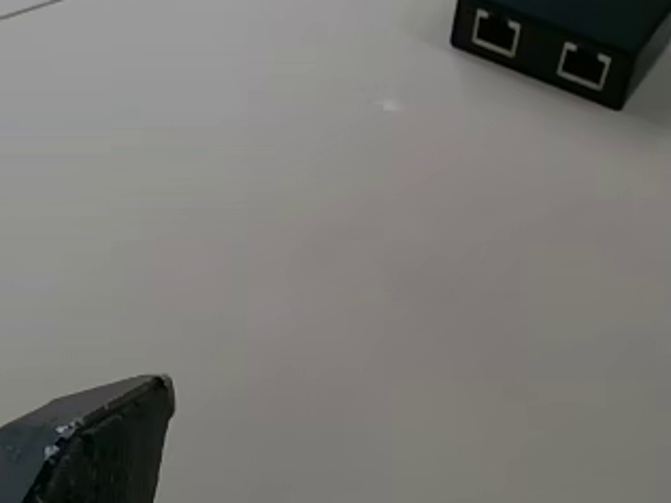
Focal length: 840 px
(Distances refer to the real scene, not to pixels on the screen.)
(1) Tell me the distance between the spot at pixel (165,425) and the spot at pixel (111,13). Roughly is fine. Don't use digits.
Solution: eight inches
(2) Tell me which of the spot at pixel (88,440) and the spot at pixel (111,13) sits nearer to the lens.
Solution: the spot at pixel (88,440)
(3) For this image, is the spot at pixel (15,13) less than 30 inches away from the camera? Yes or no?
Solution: yes
